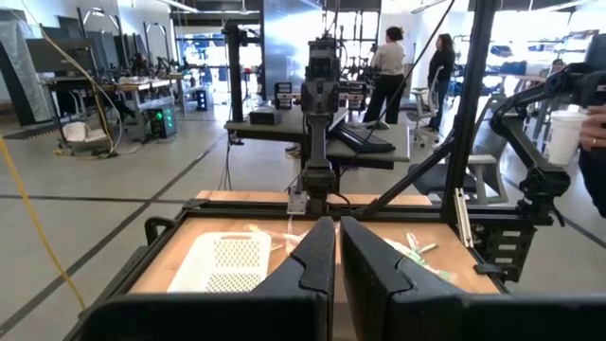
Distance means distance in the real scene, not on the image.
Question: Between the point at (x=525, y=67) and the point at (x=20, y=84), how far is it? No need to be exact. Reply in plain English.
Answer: The distance separating the point at (x=20, y=84) and the point at (x=525, y=67) is roughly 26 feet.

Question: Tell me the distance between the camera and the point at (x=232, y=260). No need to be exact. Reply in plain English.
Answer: The distance from the camera to the point at (x=232, y=260) is 2 feet.

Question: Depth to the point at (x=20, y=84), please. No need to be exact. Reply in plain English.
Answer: The range from the camera to the point at (x=20, y=84) is 16 feet.

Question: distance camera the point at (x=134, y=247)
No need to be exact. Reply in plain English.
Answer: Seen from the camera, the point at (x=134, y=247) lies at a depth of 7 feet.

